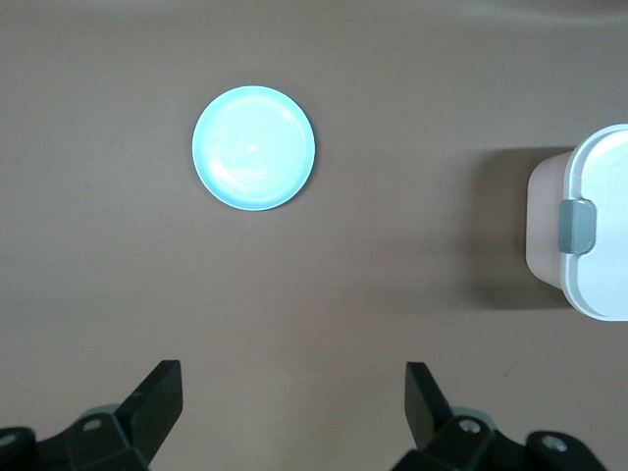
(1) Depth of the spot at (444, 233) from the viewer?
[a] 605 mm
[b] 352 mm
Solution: a
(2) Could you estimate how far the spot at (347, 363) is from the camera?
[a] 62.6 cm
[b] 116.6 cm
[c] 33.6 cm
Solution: a
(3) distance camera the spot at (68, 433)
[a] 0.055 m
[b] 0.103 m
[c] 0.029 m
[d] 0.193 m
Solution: b
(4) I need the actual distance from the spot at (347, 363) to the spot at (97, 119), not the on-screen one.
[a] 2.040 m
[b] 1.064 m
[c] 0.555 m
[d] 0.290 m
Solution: c
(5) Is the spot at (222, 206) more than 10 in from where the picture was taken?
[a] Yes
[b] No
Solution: a
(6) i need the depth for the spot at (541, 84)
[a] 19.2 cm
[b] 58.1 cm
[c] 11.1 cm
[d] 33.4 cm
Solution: b
